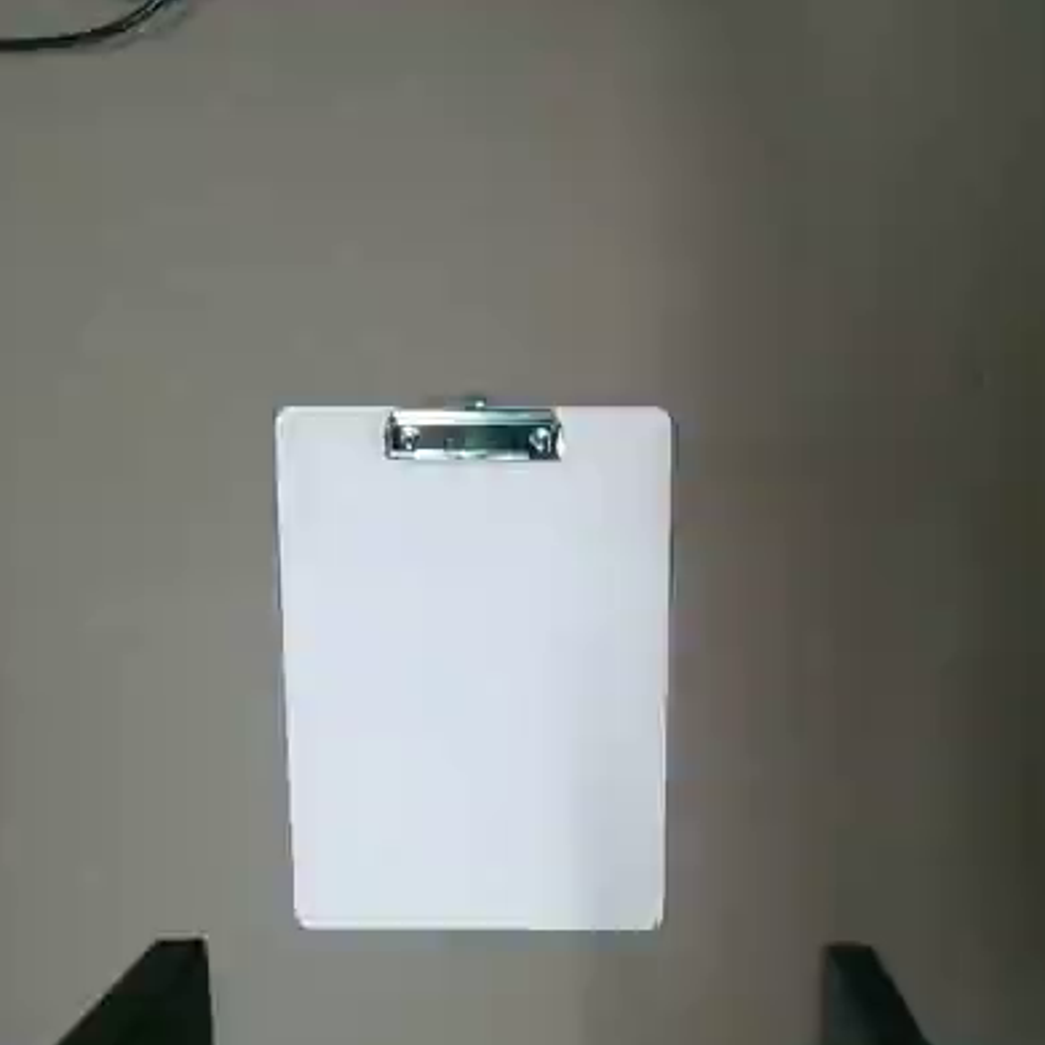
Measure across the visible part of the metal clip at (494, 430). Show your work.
Actual size ≈ 9.8 cm
Opposite edges: (386, 430), (559, 430)
Size in pixels = 559 − 386 = 173 px
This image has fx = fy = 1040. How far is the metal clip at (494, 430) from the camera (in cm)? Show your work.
Depth = focal length × actual size ÷ size in pixels = 1040 × 9.8 ÷ 173 = 58.9 cm
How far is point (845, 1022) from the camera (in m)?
0.122
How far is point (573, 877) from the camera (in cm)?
62.2
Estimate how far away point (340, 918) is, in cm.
62.5
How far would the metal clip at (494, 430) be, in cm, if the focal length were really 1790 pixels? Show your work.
Depth = focal length × actual size ÷ size in pixels = 1790 × 9.8 ÷ 173 = 101.4 cm
